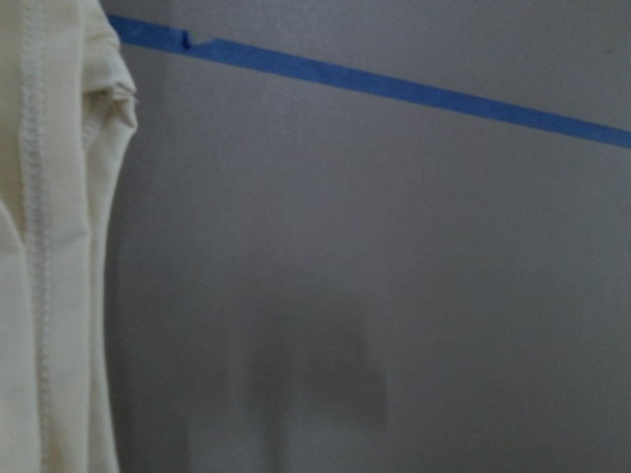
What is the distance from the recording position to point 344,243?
18.9 centimetres

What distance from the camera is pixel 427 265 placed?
0.202 meters

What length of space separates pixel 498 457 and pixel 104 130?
0.692 ft

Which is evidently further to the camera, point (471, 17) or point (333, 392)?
point (471, 17)

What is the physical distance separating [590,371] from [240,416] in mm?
176

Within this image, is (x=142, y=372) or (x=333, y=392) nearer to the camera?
(x=142, y=372)

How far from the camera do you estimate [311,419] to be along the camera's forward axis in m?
0.175

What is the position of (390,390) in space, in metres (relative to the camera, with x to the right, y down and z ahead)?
(0.031, 0.064, 0.188)

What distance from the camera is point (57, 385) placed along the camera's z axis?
0.461 feet

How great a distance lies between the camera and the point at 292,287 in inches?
7.03

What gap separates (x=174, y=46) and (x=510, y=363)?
19.8 cm

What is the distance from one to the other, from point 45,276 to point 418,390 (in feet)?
0.482

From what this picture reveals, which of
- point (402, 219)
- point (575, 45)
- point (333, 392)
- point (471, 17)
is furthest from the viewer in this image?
point (575, 45)

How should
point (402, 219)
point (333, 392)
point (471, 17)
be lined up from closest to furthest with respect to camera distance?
point (333, 392) < point (402, 219) < point (471, 17)

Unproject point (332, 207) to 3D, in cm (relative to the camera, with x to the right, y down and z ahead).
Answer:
(0.7, -1.1, 18.9)

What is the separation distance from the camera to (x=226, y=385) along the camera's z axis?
0.542 feet

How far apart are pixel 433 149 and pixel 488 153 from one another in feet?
0.105

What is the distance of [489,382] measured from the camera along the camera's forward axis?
206 mm

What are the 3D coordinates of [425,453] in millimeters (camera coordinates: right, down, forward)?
(45, 91, 190)

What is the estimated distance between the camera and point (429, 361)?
0.196 m

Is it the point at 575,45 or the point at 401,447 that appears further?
the point at 575,45

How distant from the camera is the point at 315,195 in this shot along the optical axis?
0.612 ft

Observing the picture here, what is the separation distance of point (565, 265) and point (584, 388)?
0.201ft
